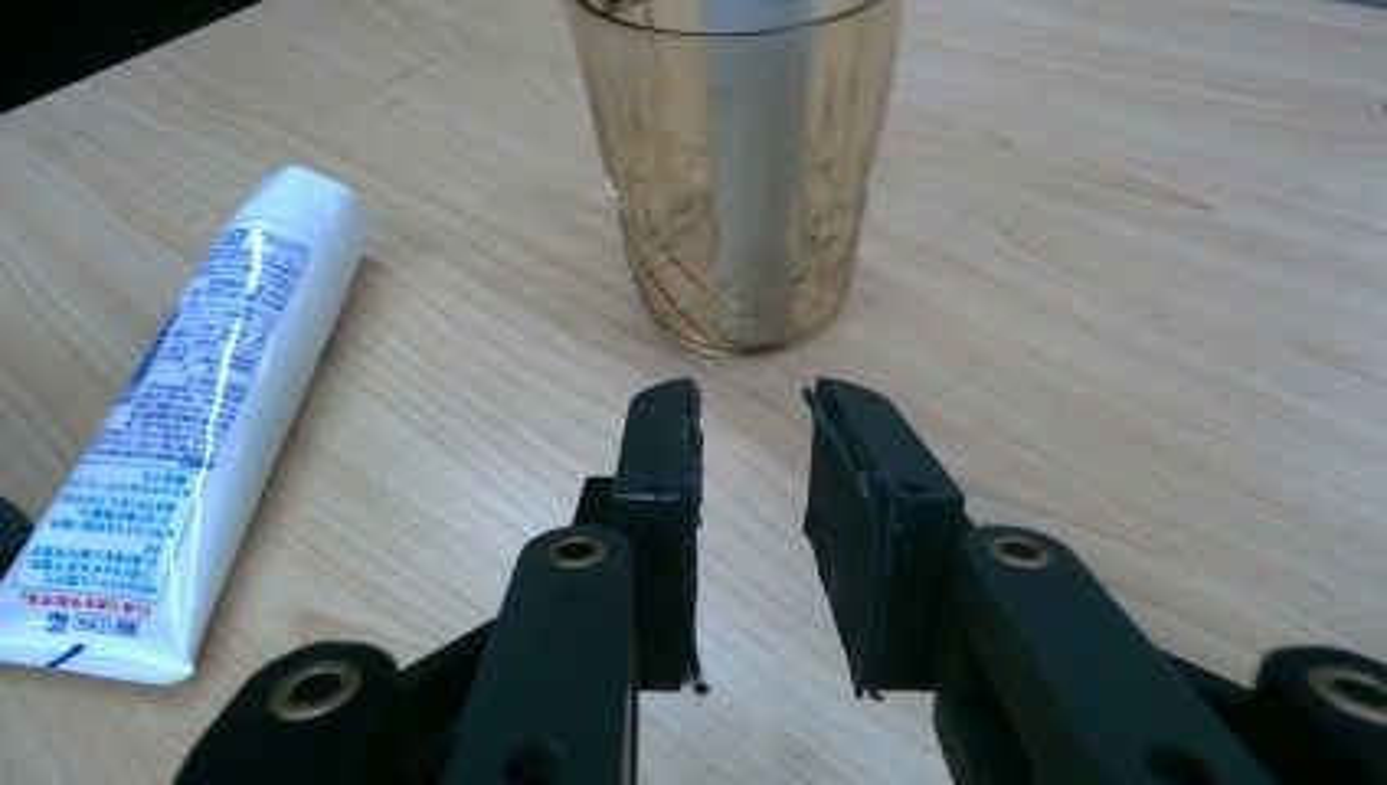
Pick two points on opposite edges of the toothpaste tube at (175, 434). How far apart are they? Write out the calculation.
Physical span ≈ 14.9 cm
Edges: (79, 669), (284, 170)
Apparent span = sqrt((284 - 79)^2 + (669 - 170)^2) = 539 px
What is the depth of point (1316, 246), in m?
0.234
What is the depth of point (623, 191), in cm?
19.1
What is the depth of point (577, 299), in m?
0.241
